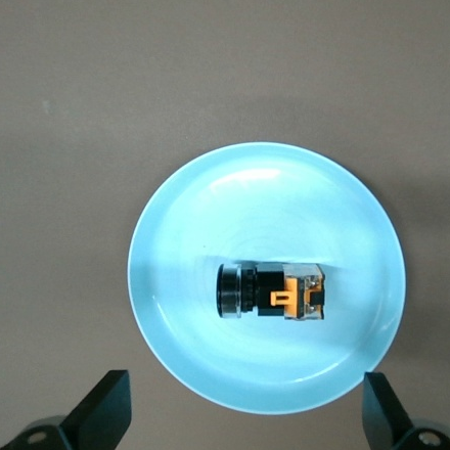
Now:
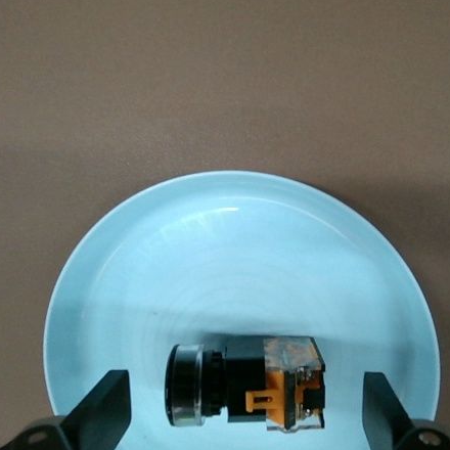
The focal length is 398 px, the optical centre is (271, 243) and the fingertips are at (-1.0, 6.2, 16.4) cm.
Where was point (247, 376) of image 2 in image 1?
[272, 283]
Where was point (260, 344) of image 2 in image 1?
[280, 265]
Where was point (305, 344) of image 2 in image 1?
[312, 266]
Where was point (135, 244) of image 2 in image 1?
[191, 196]
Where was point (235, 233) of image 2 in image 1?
[265, 188]
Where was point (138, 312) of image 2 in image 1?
[193, 244]
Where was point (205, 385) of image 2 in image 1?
[243, 289]
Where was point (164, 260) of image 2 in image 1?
[212, 207]
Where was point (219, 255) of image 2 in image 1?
[252, 203]
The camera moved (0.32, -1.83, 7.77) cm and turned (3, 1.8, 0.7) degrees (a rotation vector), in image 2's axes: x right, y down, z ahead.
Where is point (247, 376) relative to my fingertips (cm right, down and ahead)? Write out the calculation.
Match in image 1: (272, 283)
Lens distortion: small
Without the rotation = (272, 283) rotated by (-3, -1.8, -0.7) degrees = (260, 304)
Shift in y = 304 - 376 = -72 px
Pixels from centre = 304 - 243 = 61 px
Depth = (focal length * move down - pixels from centre * move ahead) / shift = (398 * (-1.83) - 61 * 7.77) / (-72) = (-728.34 - 473.97) / (-72) = -1202.31 / (-72) = 16.7 cm
Right of the camera = (x - centre x) * depth / focal length = (247 - 271) * 16.7 / 398 = -1.0 cm
Down from the camera = (y - centre y) * depth / focal length = (376 - 243) * 16.7 / 398 = 5.6 cm
Offset = (right, down, depth) - fingertips = (-1.0, 5.6, 16.7) - (-1.0, 6.2, 16.4) = (0.0, -0.6, 0.3) cm
Between the fingers? yes
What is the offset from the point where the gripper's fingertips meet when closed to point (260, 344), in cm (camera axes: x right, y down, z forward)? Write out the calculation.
Match in image 1: (280, 265)
Lens distortion: small
Without the rotation = (280, 265) rotated by (-3, -1.8, -0.7) degrees = (268, 286)
Shift in y = 286 - 344 = -58 px
Pixels from centre = 286 - 243 = 43 px
Depth = (focal length * move down - pixels from centre * move ahead) / shift = (398 * (-1.83) - 43 * 7.77) / (-58) = (-728.34 - 334.11) / (-58) = -1062.45 / (-58) = 18.3 cm
Right of the camera = (x - centre x) * depth / focal length = (260 - 271) * 18.3 / 398 = -0.5 cm
Down from the camera = (y - centre y) * depth / focal length = (344 - 243) * 18.3 / 398 = 4.6 cm
Offset = (right, down, depth) - fingertips = (-0.5, 4.6, 18.3) - (-1.0, 6.2, 16.4) = (0.5, -1.6, 1.9) cm
Between the fingers? no
